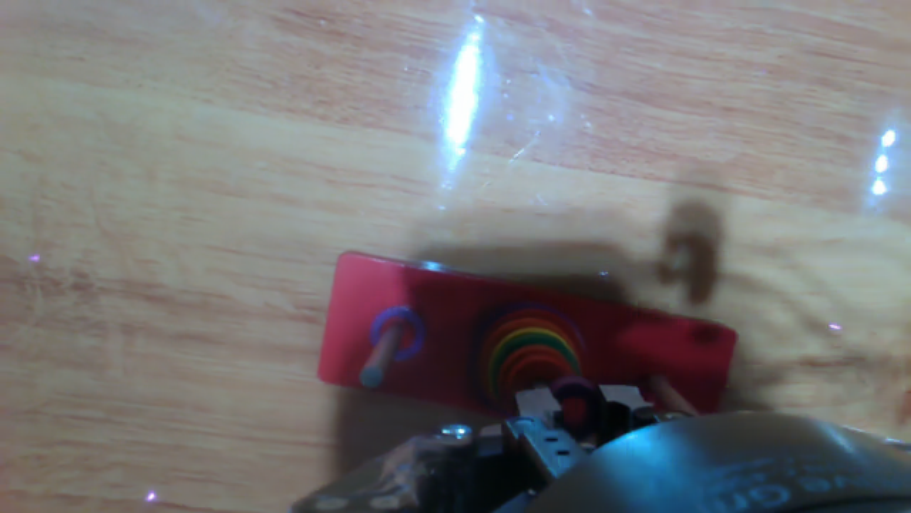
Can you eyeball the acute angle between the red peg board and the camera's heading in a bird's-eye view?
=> roughly 80 degrees
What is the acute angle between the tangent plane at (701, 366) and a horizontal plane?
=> roughly 1 degree
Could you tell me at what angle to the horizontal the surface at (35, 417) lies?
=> roughly 0 degrees
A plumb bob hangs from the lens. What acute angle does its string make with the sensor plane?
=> roughly 82 degrees
